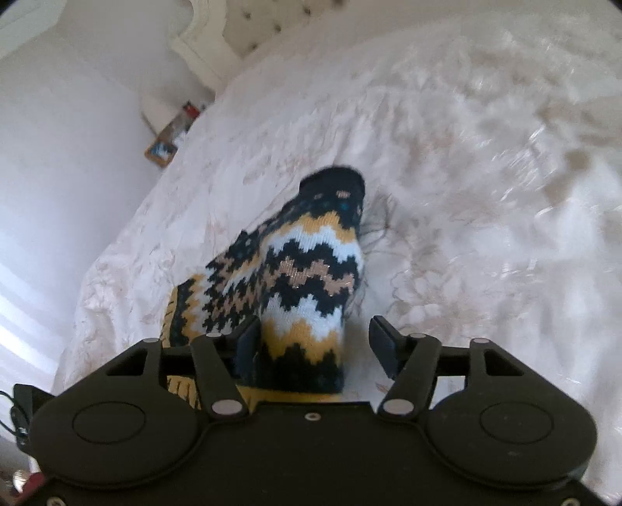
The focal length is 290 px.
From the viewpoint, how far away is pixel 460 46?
0.296 meters

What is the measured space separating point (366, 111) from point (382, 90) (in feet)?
0.181

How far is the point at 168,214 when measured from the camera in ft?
1.838

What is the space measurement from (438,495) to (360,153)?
0.290m

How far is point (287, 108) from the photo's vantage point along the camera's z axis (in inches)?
19.36

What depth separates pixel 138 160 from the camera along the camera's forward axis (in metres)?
1.333

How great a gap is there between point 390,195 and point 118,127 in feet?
5.471

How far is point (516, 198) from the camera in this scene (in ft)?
0.511

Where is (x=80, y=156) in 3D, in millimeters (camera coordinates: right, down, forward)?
(-1263, -565, 1107)

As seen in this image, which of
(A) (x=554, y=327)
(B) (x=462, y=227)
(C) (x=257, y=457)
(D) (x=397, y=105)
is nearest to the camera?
(C) (x=257, y=457)

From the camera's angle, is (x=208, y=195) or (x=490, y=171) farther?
(x=208, y=195)

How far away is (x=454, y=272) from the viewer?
0.161 m

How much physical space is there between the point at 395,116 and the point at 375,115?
0.031 meters

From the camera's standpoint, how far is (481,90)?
0.752 ft

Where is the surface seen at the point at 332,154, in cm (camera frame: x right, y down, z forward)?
(2.1, -12.0, 31.1)

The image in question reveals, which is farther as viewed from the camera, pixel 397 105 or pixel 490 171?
pixel 397 105

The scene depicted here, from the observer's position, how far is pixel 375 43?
0.457 m

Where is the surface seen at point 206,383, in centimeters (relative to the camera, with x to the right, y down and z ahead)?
(-2.8, 3.1, 6.6)

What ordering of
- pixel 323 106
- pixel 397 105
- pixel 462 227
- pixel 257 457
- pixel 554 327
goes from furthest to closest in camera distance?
pixel 323 106
pixel 397 105
pixel 462 227
pixel 554 327
pixel 257 457

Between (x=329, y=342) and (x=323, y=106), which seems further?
(x=323, y=106)

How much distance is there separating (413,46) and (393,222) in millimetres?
387

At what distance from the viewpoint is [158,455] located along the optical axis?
0.039m

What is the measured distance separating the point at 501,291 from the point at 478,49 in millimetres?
359
